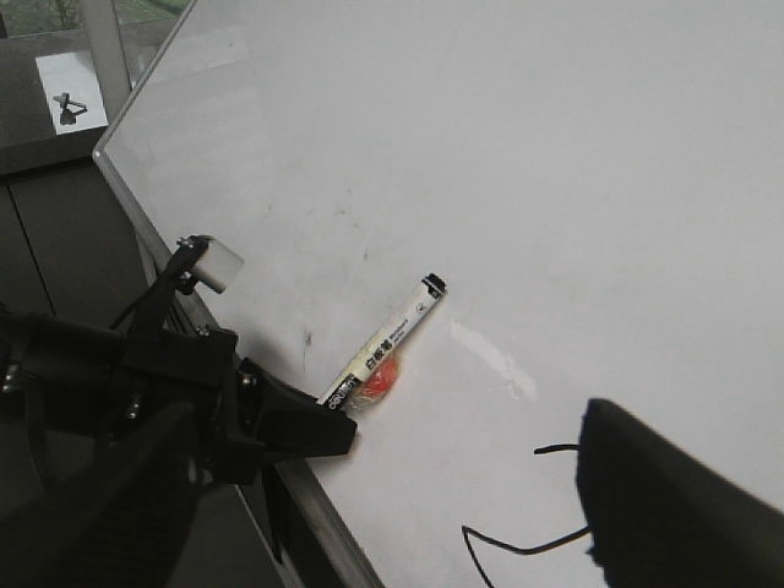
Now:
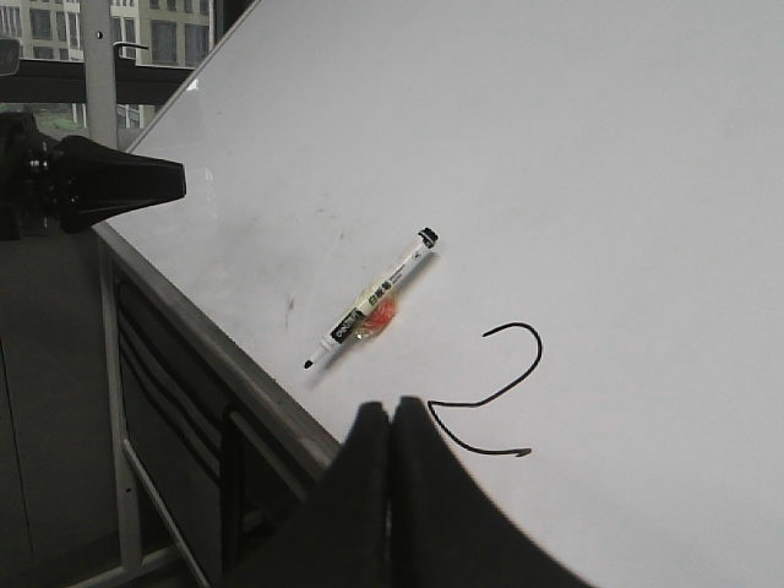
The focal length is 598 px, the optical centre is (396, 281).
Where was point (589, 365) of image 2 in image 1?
hidden
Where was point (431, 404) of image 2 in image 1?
[466, 533]
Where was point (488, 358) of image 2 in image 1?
[539, 486]
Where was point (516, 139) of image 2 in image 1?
[590, 147]
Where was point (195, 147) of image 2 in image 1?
[207, 96]
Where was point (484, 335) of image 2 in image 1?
[536, 451]
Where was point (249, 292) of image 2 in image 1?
[265, 309]
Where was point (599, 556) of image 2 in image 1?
out of view
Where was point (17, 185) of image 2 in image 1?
out of view
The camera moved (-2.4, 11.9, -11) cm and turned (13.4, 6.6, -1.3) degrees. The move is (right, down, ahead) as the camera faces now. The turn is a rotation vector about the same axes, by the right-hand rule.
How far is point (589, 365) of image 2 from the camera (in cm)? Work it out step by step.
Match in image 1: hidden, so can't triangulate
Estimated depth ≈ 33.8 cm
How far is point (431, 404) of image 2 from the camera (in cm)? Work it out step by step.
Match in image 1: (466, 533)
Lens distortion: small
Corrected for the turn = (466, 533) rotated by (-13.4, -6.6, 1.3) degrees = (393, 718)
Shift in y = 718 − 404 = 314 px
Pixels from centre = 718 − 281 = 437 px
Depth = (focal length × move down − pixels from centre × move ahead) / shift = (598 × 11.9 − 437 × (-11)) / 314 = (7116.2 − (-4807)) / 314 = 11923.2 / 314 = 38.0 cm
